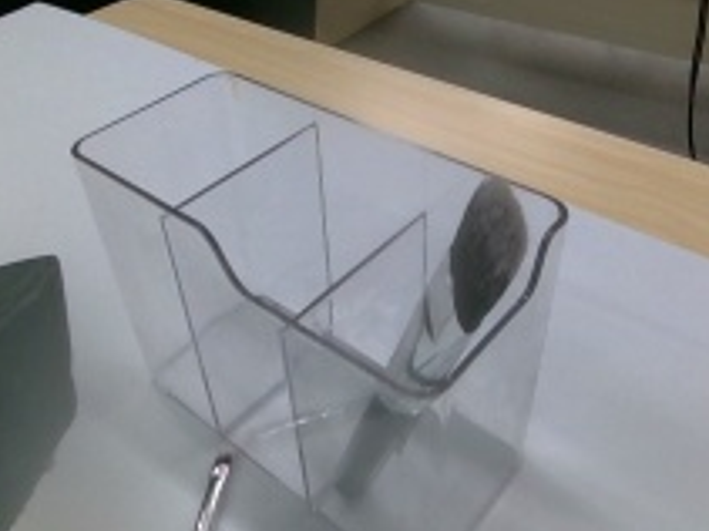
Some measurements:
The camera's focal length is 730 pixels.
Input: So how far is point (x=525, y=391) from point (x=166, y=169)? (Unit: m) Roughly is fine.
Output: 0.13 m
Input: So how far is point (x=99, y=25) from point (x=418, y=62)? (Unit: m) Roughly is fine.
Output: 1.45 m
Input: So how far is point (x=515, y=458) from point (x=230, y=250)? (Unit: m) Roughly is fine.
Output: 0.11 m
